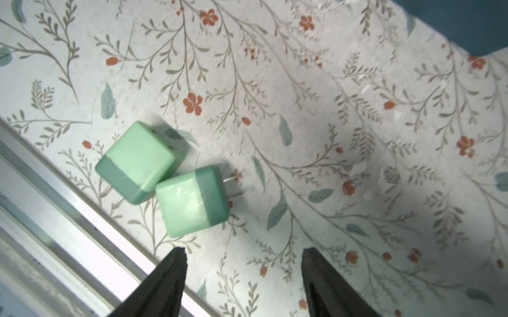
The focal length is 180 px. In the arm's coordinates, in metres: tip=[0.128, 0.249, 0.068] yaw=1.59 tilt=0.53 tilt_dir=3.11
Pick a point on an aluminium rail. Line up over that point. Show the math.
Aluminium rail: at (68, 217)
Going straight down, the gripper lands at: (246, 223)
Offset right in the picture: about -0.150 m
Offset up in the picture: about 0.004 m
Picture right, in the arm's axes = (cos(yaw), sin(yaw)) = (cos(1.59), sin(1.59)) = (-0.019, 1.000)
Picture up, in the arm's axes = (-sin(yaw), cos(yaw)) = (-1.000, -0.019)
Move = offset right * picture right + offset up * picture up = -0.150 * (-0.019, 1.000) + 0.004 * (-1.000, -0.019) = (-0.001, -0.150) m
New position = tip + move = (0.128, 0.249) + (-0.001, -0.150) = (0.127, 0.099) m
Length of the move = sqrt((-0.001)^2 + (-0.150)^2) = 0.150 m
Lined up already (within 0.02 m)? 0.150 >= 0.02, so no
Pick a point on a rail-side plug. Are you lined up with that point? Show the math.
Rail-side plug: at (137, 162)
Going straight down, the gripper lands at: (246, 223)
Offset right in the picture: about -0.079 m
Offset up in the picture: about 0.048 m
Picture right, in the arm's axes = (cos(yaw), sin(yaw)) = (cos(1.59), sin(1.59)) = (-0.019, 1.000)
Picture up, in the arm's axes = (-sin(yaw), cos(yaw)) = (-1.000, -0.019)
Move = offset right * picture right + offset up * picture up = -0.079 * (-0.019, 1.000) + 0.048 * (-1.000, -0.019) = (-0.046, -0.080) m
New position = tip + move = (0.128, 0.249) + (-0.046, -0.080) = (0.082, 0.169) m
Length of the move = sqrt((-0.046)^2 + (-0.080)^2) = 0.092 m
Lined up (within 0.02 m)? 0.092 >= 0.02, so no
